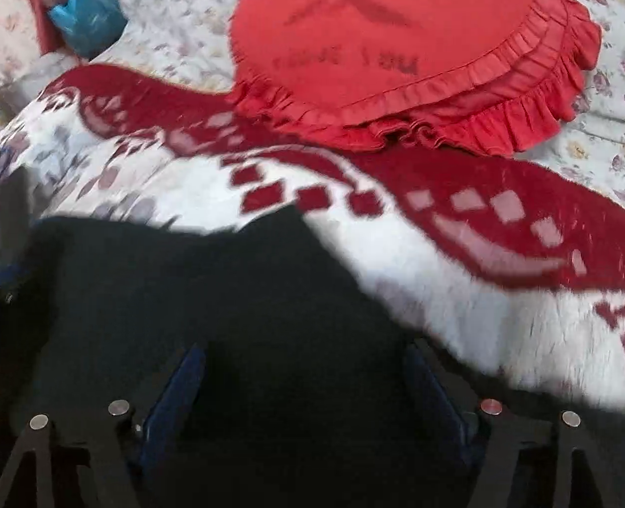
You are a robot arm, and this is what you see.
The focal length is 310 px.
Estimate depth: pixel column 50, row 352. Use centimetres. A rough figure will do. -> 13
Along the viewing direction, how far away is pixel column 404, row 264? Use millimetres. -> 150
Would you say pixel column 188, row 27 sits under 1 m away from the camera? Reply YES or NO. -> YES.
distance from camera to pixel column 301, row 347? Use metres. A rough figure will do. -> 0.12
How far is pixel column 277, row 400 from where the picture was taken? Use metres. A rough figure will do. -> 0.11
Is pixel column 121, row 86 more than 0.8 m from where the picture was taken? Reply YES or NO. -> NO.
